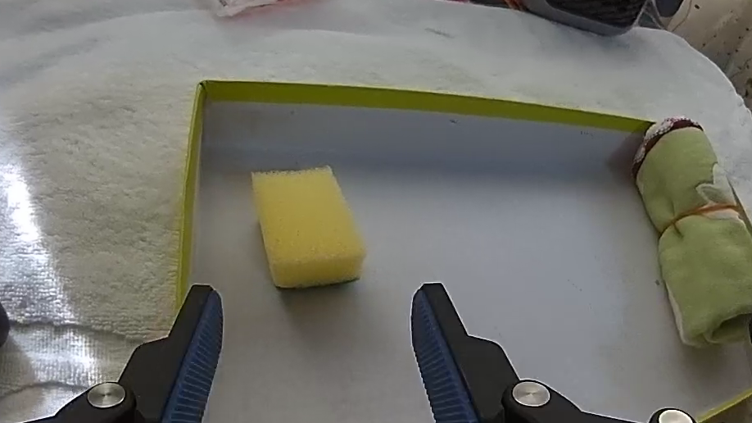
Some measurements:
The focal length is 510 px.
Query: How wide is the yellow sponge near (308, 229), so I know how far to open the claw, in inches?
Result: 1.2
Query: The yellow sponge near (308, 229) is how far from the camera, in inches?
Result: 6.1
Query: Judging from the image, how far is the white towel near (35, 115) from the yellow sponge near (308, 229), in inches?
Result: 5.4
